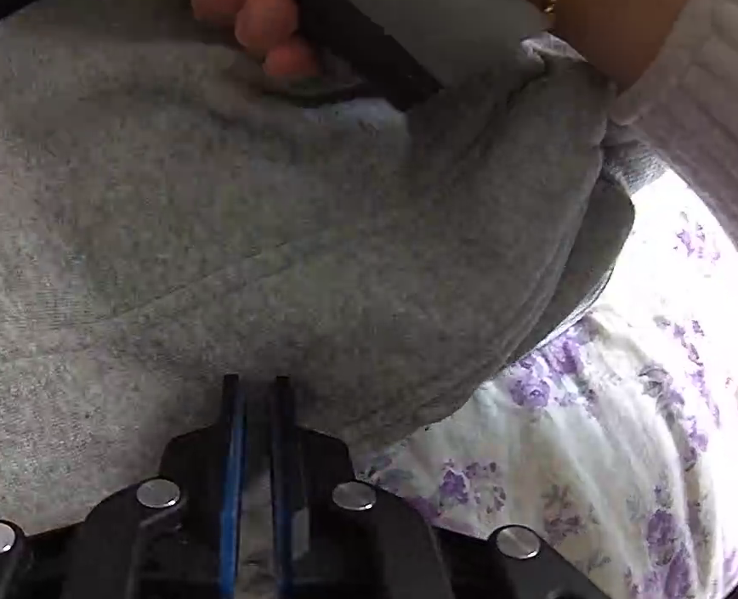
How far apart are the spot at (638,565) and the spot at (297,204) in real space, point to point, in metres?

I'd say 0.159 m.

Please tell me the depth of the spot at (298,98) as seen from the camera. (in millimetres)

The spot at (298,98) sits about 121 mm away.

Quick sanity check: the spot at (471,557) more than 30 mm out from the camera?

Yes

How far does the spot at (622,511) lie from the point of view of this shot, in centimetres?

About 15.4 cm.

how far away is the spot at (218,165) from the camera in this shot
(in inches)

4.6 in.

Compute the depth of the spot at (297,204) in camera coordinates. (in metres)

That's 0.120 m.

